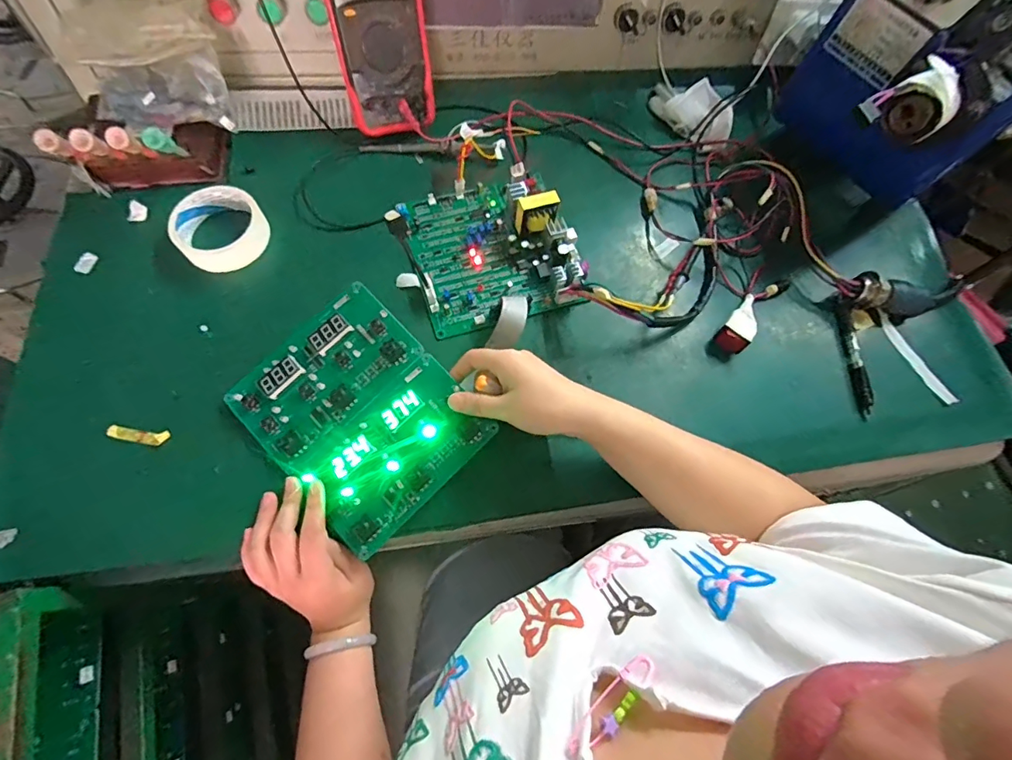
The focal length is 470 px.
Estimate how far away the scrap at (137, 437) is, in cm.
43.3
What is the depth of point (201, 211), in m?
0.48
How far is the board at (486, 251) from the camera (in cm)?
50.8
